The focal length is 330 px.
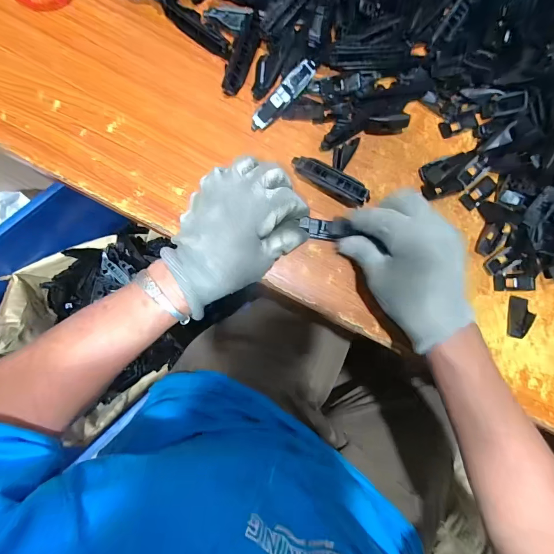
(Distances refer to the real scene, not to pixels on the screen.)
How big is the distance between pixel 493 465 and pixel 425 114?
1.091 ft

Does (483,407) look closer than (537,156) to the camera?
Yes

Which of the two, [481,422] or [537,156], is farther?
[537,156]

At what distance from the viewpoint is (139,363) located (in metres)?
0.72

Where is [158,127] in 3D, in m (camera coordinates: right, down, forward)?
(-0.119, -0.150, 0.329)

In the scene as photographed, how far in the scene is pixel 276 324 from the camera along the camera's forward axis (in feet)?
1.28

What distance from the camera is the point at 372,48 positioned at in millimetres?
330

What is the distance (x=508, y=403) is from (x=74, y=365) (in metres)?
0.33

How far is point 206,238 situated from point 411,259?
6.34 inches

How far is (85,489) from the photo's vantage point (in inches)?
7.53

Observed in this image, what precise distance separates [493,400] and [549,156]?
24.2 cm

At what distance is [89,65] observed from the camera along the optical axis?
0.33 metres

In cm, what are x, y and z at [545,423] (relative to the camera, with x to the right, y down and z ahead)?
(26.5, 14.5, 32.4)

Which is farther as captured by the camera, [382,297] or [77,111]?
[77,111]

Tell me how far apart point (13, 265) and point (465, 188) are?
82.0 centimetres

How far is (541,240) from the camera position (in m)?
0.33

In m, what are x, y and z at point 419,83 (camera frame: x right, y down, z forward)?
(0.149, -0.202, 0.344)

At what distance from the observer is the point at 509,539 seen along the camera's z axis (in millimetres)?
237

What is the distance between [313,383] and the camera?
1.363 ft

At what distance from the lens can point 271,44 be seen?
12.98 inches

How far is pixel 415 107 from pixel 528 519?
374 millimetres
